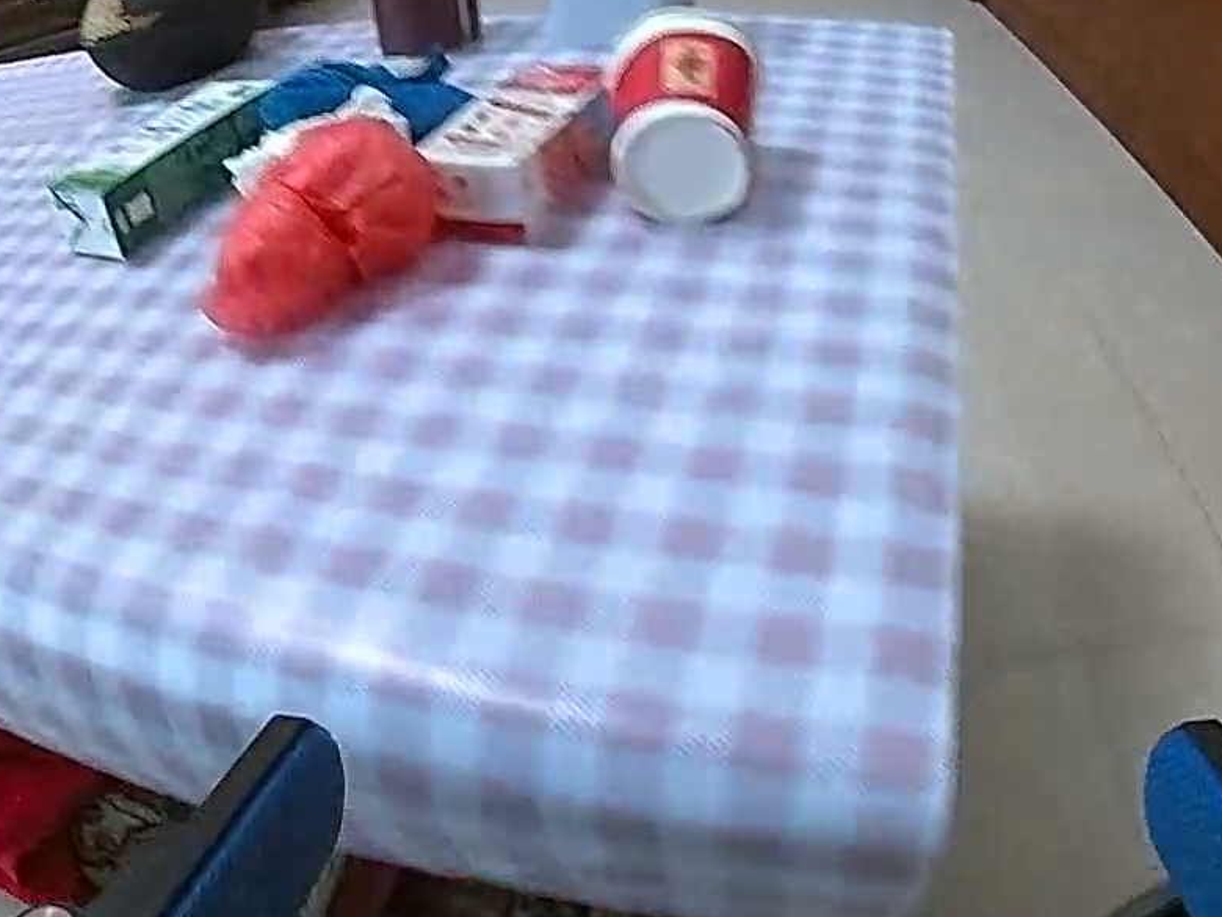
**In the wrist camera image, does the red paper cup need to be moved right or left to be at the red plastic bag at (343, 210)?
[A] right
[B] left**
[B] left

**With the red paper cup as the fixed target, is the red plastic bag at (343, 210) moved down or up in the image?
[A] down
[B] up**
[B] up

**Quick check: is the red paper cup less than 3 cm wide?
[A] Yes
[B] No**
[B] No

